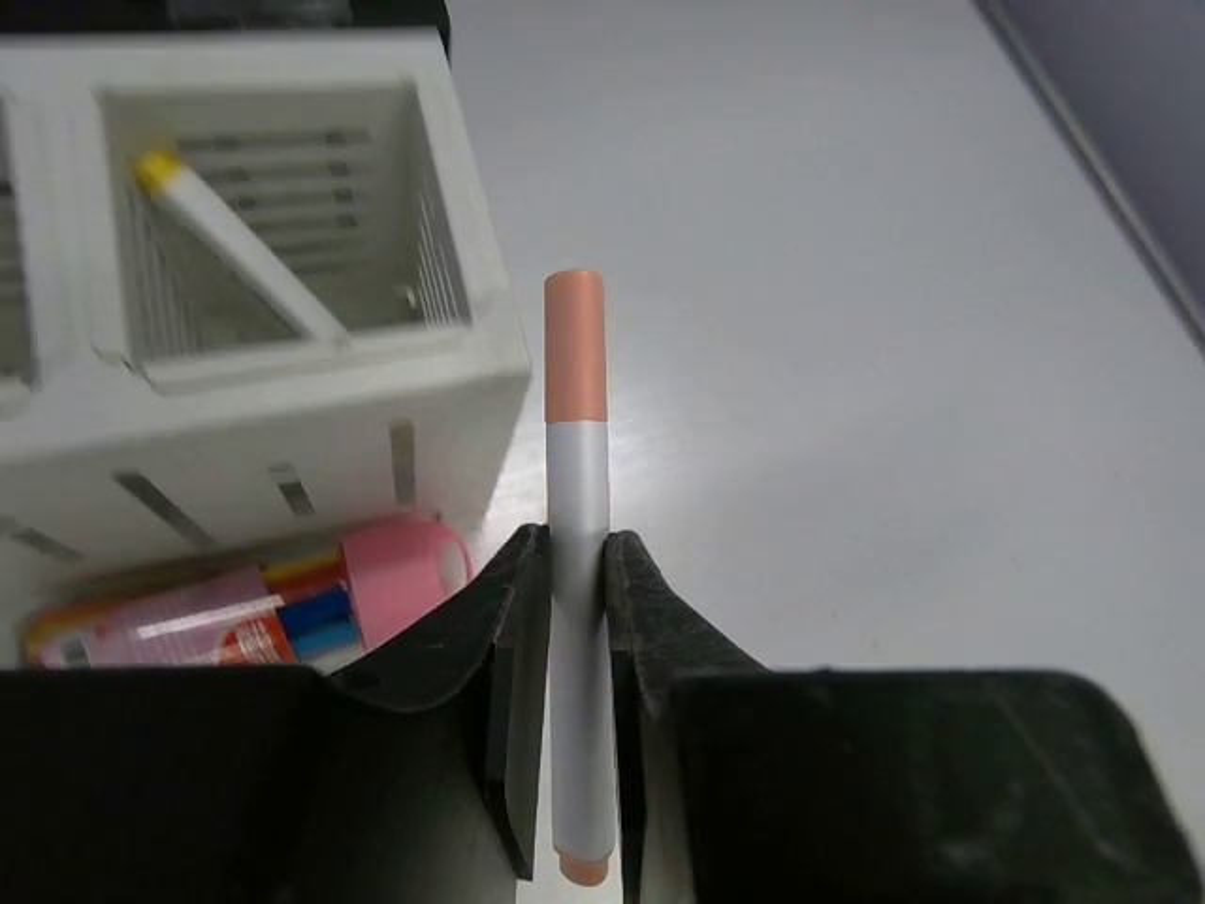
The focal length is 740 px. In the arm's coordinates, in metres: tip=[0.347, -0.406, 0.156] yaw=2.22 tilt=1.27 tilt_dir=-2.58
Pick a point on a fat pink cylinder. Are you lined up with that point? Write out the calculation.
Fat pink cylinder: pixel (398, 573)
Spot straight below the gripper: (579, 542)
Offset right in the picture ~ -0.038 m
Offset up in the picture ~ 0.015 m, ignoring height (the point only appears below the landing spot because of the viewpoint)
Picture right, in the arm's axes = (cos(yaw), sin(yaw)) = (cos(2.22), sin(2.22)) = (-0.605, 0.797)
Picture up, in the arm's axes = (-sin(yaw), cos(yaw)) = (-0.797, -0.605)
Move = offset right * picture right + offset up * picture up = -0.038 * (-0.605, 0.797) + 0.015 * (-0.797, -0.605) = (0.011, -0.039) m
Goal = tip + move = (0.347, -0.406) + (0.011, -0.039) = (0.358, -0.445) m
Length of the move = sqrt(0.011**2 + (-0.039)**2) = 0.041 m
Lined up (within 0.02 m)? 0.041 >= 0.02, so no
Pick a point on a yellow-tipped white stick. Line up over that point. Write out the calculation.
Yellow-tipped white stick: pixel (230, 240)
Spot straight below the gripper: (579, 542)
Offset right in the picture ~ -0.087 m
Offset up in the picture ~ 0.087 m
Picture right, in the arm's axes = (cos(yaw), sin(yaw)) = (cos(2.22), sin(2.22)) = (-0.605, 0.797)
Picture up, in the arm's axes = (-sin(yaw), cos(yaw)) = (-0.797, -0.605)
Move = offset right * picture right + offset up * picture up = -0.087 * (-0.605, 0.797) + 0.087 * (-0.797, -0.605) = (-0.017, -0.122) m
Goal = tip + move = (0.347, -0.406) + (-0.017, -0.122) = (0.330, -0.528) m
Length of the move = sqrt((-0.017)**2 + (-0.122)**2) = 0.123 m
Lined up before moving (within 0.02 m)? 0.123 >= 0.02, so no
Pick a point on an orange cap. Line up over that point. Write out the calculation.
Orange cap: pixel (577, 349)
Spot straight below the gripper: (579, 542)
Offset right in the picture ~ -0.003 m
Offset up in the picture ~ 0.035 m
Picture right, in the arm's axes = (cos(yaw), sin(yaw)) = (cos(2.22), sin(2.22)) = (-0.605, 0.797)
Picture up, in the arm's axes = (-sin(yaw), cos(yaw)) = (-0.797, -0.605)
Move = offset right * picture right + offset up * picture up = -0.003 * (-0.605, 0.797) + 0.035 * (-0.797, -0.605) = (-0.026, -0.024) m
Goal = tip + move = (0.347, -0.406) + (-0.026, -0.024) = (0.321, -0.430) m
Length of the move = sqrt((-0.026)**2 + (-0.024)**2) = 0.035 m
Lined up before moving (within 0.02 m)? 0.035 >= 0.02, so no
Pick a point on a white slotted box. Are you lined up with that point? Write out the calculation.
White slotted box: pixel (283, 443)
Spot straight below the gripper: (579, 542)
Offset right in the picture ~ -0.065 m
Offset up in the picture ~ 0.030 m
Picture right, in the arm's axes = (cos(yaw), sin(yaw)) = (cos(2.22), sin(2.22)) = (-0.605, 0.797)
Picture up, in the arm's axes = (-sin(yaw), cos(yaw)) = (-0.797, -0.605)
Move = offset right * picture right + offset up * picture up = -0.065 * (-0.605, 0.797) + 0.030 * (-0.797, -0.605) = (0.015, -0.070) m
Goal = tip + move = (0.347, -0.406) + (0.015, -0.070) = (0.362, -0.476) m
Length of the move = sqrt(0.015**2 + (-0.070)**2) = 0.072 m
Lined up (within 0.02 m)? 0.072 >= 0.02, so no
